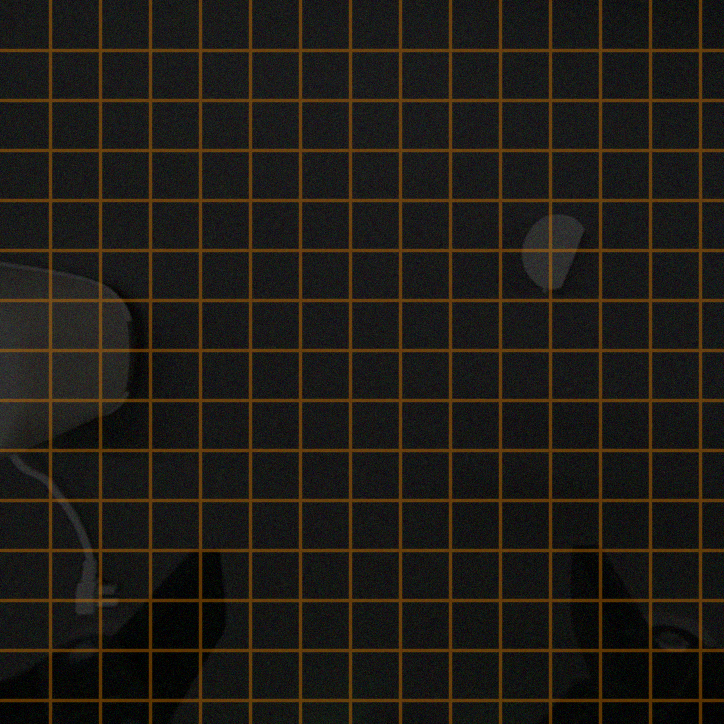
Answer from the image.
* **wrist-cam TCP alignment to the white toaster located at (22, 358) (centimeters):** left: 28 and up: 4
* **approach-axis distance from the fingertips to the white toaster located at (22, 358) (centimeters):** 26
